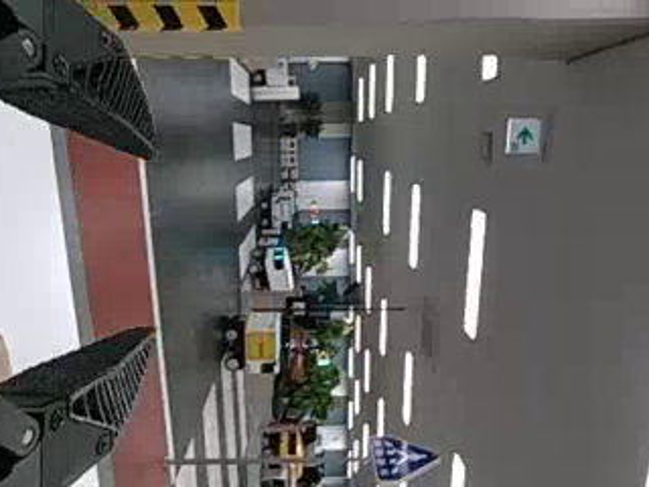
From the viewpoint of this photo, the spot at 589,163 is 2.55 m away.
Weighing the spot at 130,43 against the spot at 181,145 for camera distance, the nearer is the spot at 130,43.
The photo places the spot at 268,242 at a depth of 9.15 m.
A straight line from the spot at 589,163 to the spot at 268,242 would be 7.15 m long.
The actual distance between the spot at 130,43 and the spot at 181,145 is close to 1.81 m.
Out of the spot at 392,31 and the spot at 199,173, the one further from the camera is the spot at 199,173.
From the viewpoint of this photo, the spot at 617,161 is 2.31 m away.
